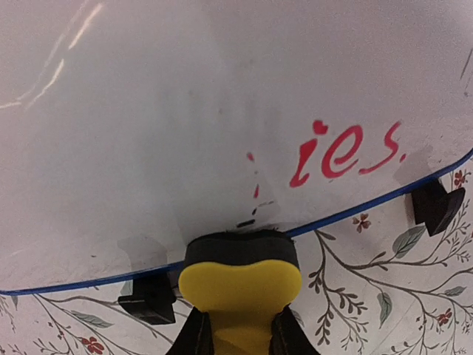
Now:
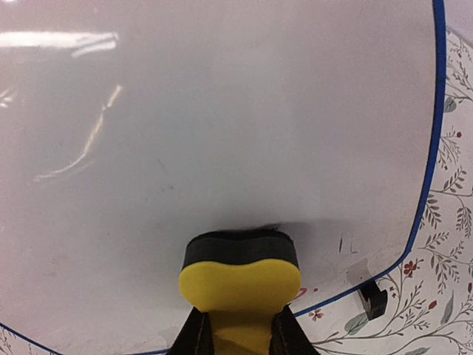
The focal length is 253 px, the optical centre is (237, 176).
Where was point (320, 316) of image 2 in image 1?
[366, 225]
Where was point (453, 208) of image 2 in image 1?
out of view
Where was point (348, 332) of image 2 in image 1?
[396, 254]
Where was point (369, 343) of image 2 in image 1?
[415, 272]
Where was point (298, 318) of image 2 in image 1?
[338, 226]
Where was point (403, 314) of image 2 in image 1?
[450, 238]
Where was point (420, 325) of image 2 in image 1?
[462, 255]
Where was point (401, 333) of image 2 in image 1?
[446, 263]
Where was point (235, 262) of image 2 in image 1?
on the gripper
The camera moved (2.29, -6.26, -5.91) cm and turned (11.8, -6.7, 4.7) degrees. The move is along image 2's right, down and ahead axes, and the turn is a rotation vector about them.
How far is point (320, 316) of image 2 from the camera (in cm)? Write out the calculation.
In image 1: (366, 225)
Lens distortion: too large to triangulate
Depth ≈ 16.5 cm
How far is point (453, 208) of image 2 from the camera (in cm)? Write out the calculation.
In image 1: out of view, so can't triangulate
Depth ≈ 16.8 cm
